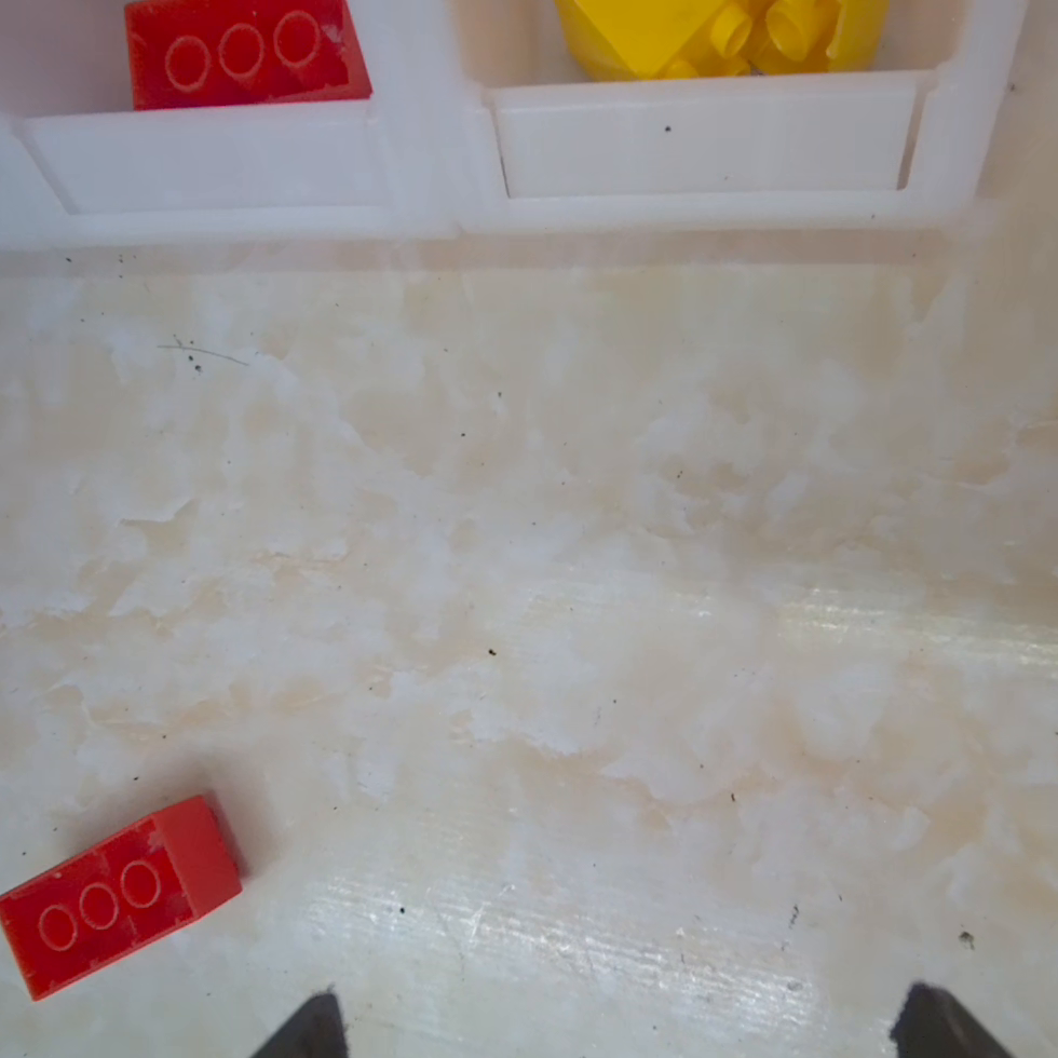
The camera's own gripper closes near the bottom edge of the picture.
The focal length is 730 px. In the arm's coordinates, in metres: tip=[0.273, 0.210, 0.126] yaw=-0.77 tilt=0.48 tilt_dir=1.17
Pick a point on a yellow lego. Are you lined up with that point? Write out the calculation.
Yellow lego: pixel (681, 46)
Where the gripper would land: (687, 797)
Gap right in the image ≈ 0.003 m
Gap up in the image ≈ 0.170 m
Image right, in the arm's axes = (cos(yaw), sin(yaw)) = (cos(-0.77), sin(-0.77)) = (0.718, -0.696)
Image up, in the arm's axes = (-sin(yaw), cos(yaw)) = (0.696, 0.718)
Move = gap right × image right + gap up × image up = 0.003 × (0.718, -0.696) + 0.170 × (0.696, 0.718) = (0.120, 0.120) m
Goal = tip + move = (0.273, 0.210) + (0.120, 0.120) = (0.393, 0.330) m
Length of the move = √(0.120² + 0.120²) = 0.170 m
Lined up (within 0.02 m)? 0.170 ≥ 0.02, so no
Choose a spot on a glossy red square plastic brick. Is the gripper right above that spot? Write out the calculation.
Glossy red square plastic brick: pixel (156, 875)
Where the gripper would land: (687, 797)
Gap right in the image ≈ -0.152 m
Gap up in the image ≈ -0.022 m
Image right, in the arm's axes = (cos(yaw), sin(yaw)) = (cos(-0.77), sin(-0.77)) = (0.718, -0.696)
Image up, in the arm's axes = (-sin(yaw), cos(yaw)) = (0.696, 0.718)
Move = gap right × image right + gap up × image up = -0.152 × (0.718, -0.696) + (-0.022) × (0.696, 0.718) = (-0.124, 0.090) m
Goal = tip + move = (0.273, 0.210) + (-0.124, 0.090) = (0.149, 0.300) m
Length of the move = √((-0.124)² + 0.090²) = 0.153 m
Lined up (within 0.02 m)? 0.153 ≥ 0.02, so no
